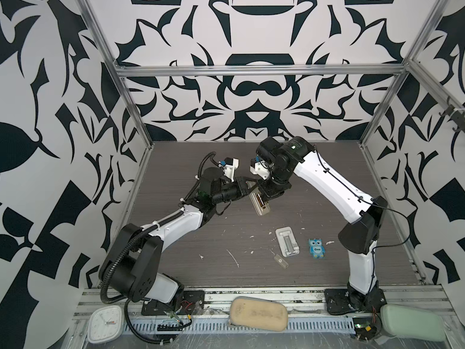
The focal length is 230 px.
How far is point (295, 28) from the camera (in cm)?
84.0
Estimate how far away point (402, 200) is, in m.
0.971
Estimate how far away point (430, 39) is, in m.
0.837
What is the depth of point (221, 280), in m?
0.802
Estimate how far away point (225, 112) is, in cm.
113.7
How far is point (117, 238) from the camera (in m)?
0.462
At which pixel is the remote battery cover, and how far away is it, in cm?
(278, 258), 84.4 cm
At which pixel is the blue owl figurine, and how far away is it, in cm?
(316, 249), 85.1 cm
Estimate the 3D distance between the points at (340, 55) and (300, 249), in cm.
79.1
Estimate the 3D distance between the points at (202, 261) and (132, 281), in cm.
43.8
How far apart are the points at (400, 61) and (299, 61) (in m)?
0.417
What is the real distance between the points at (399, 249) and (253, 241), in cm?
56.3
